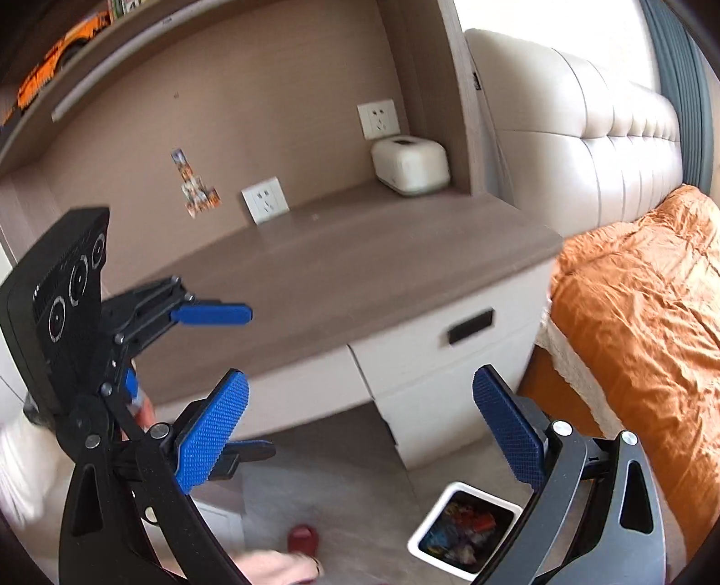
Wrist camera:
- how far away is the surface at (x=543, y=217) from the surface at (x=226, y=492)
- 130.9 centimeters
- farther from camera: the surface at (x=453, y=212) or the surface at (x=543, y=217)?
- the surface at (x=543, y=217)
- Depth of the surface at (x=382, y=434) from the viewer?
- 91.4 centimeters
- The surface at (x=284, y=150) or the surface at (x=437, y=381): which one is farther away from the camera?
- the surface at (x=284, y=150)
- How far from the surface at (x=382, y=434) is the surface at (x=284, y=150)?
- 93.6 centimeters
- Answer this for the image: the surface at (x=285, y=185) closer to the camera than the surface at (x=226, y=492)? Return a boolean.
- true
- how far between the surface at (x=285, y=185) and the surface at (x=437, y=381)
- 49.9 centimeters
